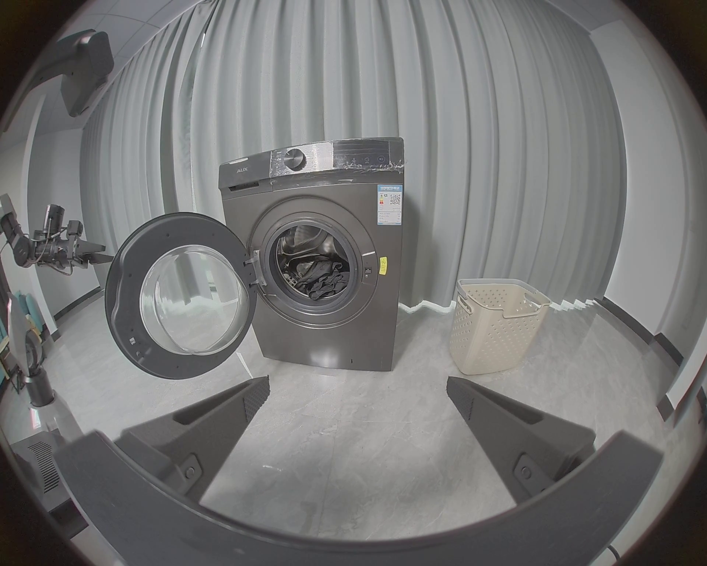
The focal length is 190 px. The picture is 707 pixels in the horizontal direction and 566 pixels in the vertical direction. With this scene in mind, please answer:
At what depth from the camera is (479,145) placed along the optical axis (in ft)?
2.574

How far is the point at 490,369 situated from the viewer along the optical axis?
0.677 m

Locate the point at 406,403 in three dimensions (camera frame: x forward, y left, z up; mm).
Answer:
(631, -197, -451)

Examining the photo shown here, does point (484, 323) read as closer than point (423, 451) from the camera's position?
No

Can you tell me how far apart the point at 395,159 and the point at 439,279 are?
876 millimetres

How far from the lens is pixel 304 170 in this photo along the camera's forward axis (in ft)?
1.560

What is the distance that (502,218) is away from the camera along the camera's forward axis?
0.930 m

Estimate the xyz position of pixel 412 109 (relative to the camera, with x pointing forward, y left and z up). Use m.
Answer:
(0.762, -0.305, 0.906)

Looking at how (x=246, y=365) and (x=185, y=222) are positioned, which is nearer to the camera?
(x=185, y=222)

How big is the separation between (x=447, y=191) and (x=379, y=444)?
1.200 m

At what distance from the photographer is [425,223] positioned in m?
1.016

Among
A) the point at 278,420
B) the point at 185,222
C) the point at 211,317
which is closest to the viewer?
the point at 185,222

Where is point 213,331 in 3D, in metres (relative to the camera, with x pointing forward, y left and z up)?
(1.033, 0.895, -0.306)

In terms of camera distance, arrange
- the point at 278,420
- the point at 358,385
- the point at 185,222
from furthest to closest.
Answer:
1. the point at 358,385
2. the point at 278,420
3. the point at 185,222

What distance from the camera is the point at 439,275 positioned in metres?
1.134

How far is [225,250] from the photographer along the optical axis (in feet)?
1.683

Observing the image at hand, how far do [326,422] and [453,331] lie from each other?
0.653 meters

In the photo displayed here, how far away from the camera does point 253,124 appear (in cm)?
85.2

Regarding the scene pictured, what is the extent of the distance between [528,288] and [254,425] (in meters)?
1.269

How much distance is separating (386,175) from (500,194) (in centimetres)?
90.1

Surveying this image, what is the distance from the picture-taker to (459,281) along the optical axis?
2.534ft

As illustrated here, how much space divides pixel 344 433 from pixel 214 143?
1.645m
